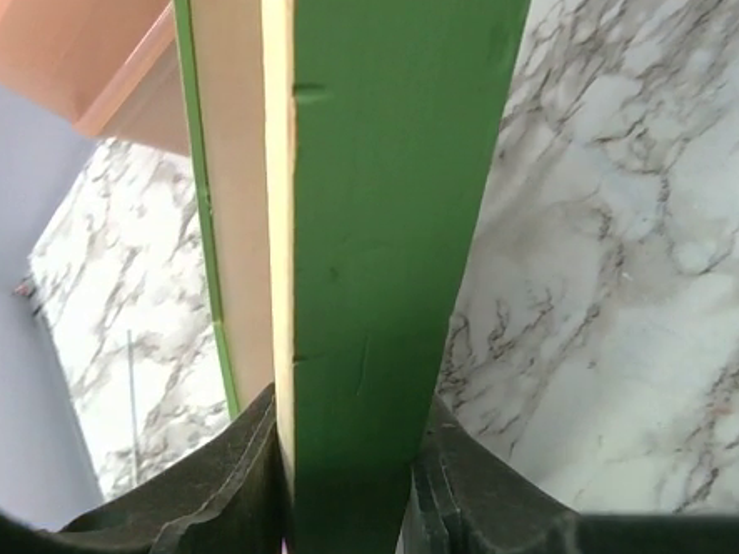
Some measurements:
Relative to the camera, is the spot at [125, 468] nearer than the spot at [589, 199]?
No
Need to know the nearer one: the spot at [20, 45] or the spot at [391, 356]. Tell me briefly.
The spot at [391, 356] is the nearer one.
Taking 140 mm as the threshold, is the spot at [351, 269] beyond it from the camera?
No
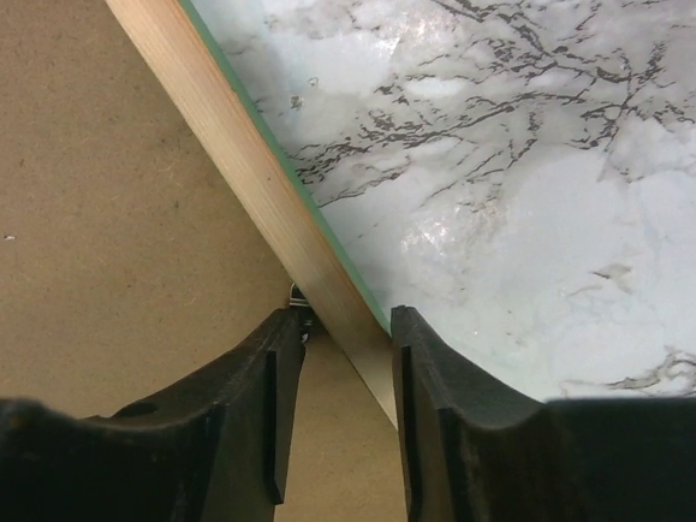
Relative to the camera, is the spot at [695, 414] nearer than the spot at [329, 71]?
Yes
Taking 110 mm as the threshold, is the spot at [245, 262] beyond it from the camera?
Yes
